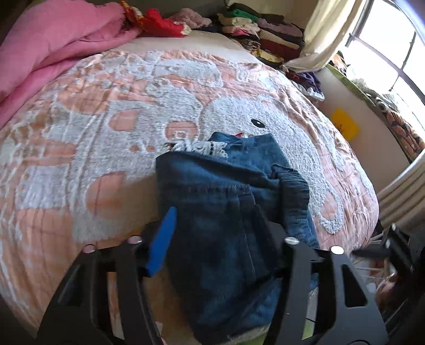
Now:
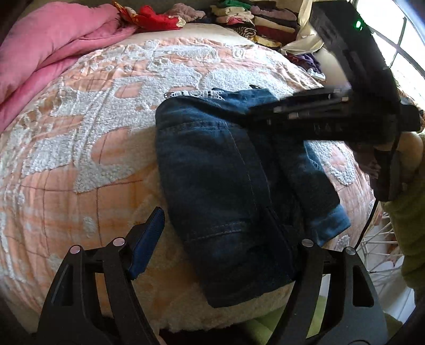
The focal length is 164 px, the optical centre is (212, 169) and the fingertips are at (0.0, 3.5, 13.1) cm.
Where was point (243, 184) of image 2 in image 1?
[243, 257]
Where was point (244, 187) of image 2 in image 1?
[244, 261]
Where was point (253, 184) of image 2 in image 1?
[253, 258]
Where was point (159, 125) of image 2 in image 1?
[161, 183]
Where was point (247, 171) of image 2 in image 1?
[247, 244]
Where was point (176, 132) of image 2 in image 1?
[181, 198]
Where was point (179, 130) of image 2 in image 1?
[184, 196]
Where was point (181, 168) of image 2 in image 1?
[184, 240]
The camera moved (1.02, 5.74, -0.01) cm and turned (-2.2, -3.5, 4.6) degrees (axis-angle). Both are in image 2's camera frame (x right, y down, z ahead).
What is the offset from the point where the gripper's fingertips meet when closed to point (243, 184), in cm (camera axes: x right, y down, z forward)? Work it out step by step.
Match in image 1: (243, 257)
Lens distortion: too large to triangulate
Depth: about 11.6 cm
Right of the camera = (x - centre x) * depth / focal length = (243 - 212) * 11.6 / 164 = 2.2 cm
Down from the camera = (y - centre y) * depth / focal length = (184 - 169) * 11.6 / 164 = 1.1 cm
Offset = (right, down, depth) - fingertips = (2.2, 1.1, 11.6) - (0.0, 3.5, 13.1) = (2.2, -2.4, -1.5) cm
Between the fingers? no
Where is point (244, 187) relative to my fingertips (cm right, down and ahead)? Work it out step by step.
Match in image 1: (244, 261)
Lens distortion: too large to triangulate
Depth: about 11.5 cm
Right of the camera = (x - centre x) * depth / focal length = (244 - 212) * 11.5 / 164 = 2.2 cm
Down from the camera = (y - centre y) * depth / focal length = (187 - 169) * 11.5 / 164 = 1.3 cm
Offset = (right, down, depth) - fingertips = (2.2, 1.3, 11.5) - (0.0, 3.5, 13.1) = (2.2, -2.2, -1.6) cm
Between the fingers? no
